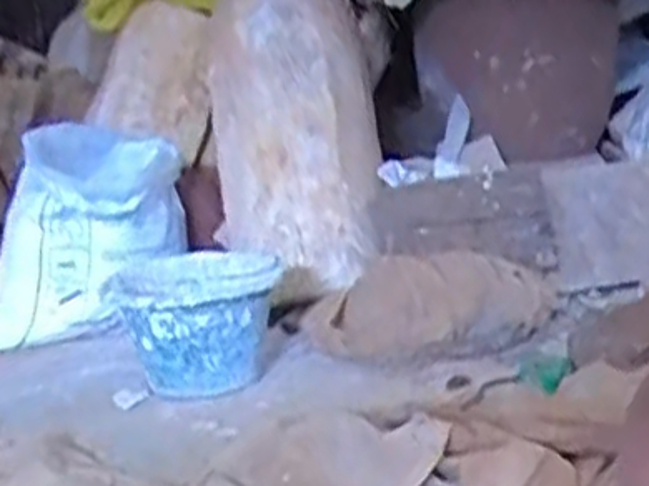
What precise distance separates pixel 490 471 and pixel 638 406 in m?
0.791

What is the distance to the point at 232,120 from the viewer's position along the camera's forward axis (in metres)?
1.775

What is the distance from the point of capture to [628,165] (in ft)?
6.485

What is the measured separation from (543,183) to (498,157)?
0.097 m

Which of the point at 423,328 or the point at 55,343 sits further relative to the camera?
the point at 55,343

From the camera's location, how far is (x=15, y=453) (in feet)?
4.059

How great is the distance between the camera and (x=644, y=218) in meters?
1.857

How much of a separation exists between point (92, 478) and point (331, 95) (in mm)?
817

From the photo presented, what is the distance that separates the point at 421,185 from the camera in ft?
5.683

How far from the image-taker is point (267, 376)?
1430 millimetres

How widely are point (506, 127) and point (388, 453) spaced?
895 millimetres

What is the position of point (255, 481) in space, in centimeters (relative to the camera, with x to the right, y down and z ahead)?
(-7.5, 25.8, 109.9)

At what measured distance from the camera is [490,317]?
1492mm

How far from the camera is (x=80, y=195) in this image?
162.7 cm

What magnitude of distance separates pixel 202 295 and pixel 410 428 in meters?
0.427

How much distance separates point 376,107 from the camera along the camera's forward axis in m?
1.890

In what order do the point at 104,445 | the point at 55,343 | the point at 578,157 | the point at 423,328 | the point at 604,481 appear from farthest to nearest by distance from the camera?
1. the point at 578,157
2. the point at 55,343
3. the point at 423,328
4. the point at 104,445
5. the point at 604,481

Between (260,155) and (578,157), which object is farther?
(578,157)

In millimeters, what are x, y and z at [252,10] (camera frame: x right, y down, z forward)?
(-123, -394, 1756)

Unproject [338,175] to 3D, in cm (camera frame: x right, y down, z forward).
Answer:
(2.3, -11.1, 168.7)

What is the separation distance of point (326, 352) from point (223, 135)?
49.3cm

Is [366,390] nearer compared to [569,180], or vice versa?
[366,390]

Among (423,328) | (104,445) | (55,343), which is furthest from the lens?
(55,343)
